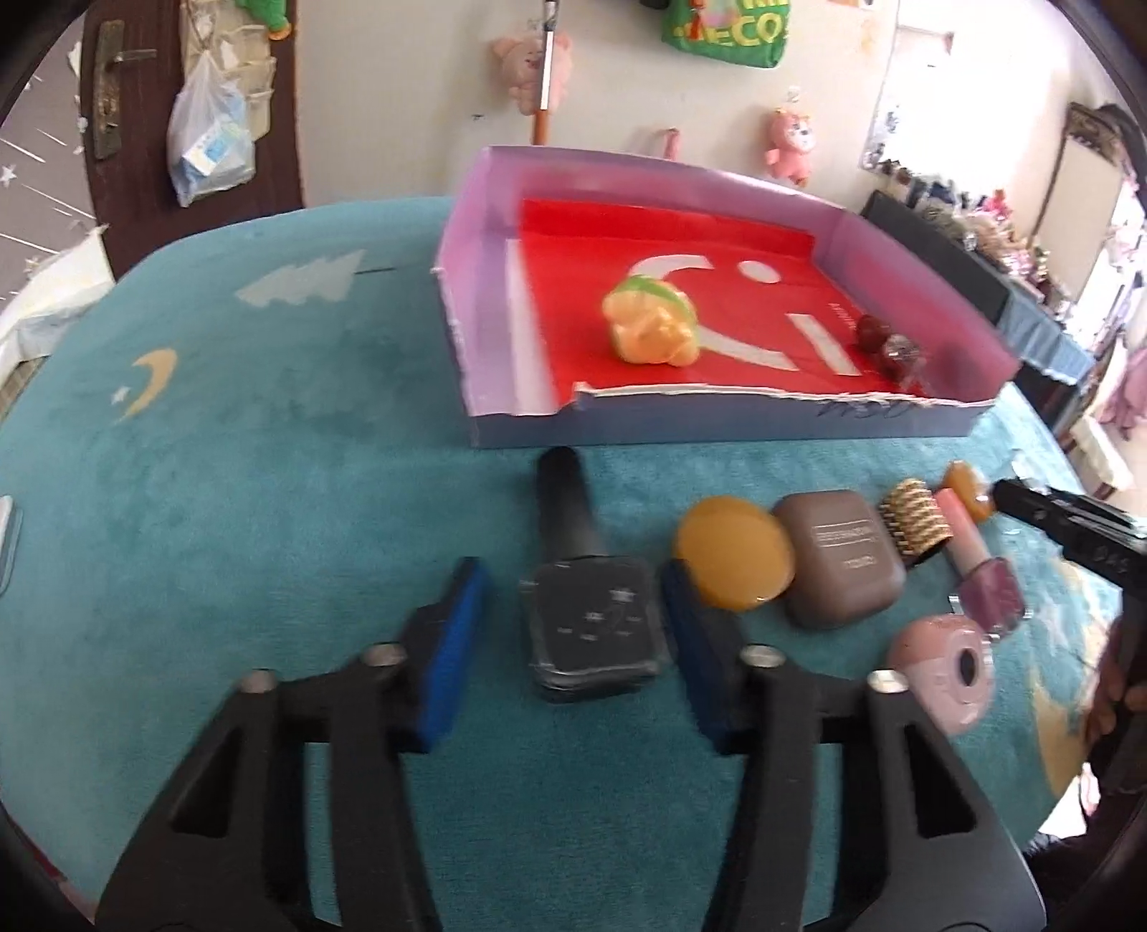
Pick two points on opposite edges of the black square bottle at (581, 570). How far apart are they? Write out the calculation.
True size ≈ 3.1 cm
Edge pixels: (529, 576), (647, 564)
Size in pixels = √((647 - 529)² + (576 - 564)²) = 119 px
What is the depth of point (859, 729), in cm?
5.8
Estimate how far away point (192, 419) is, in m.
0.15
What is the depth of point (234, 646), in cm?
9.5
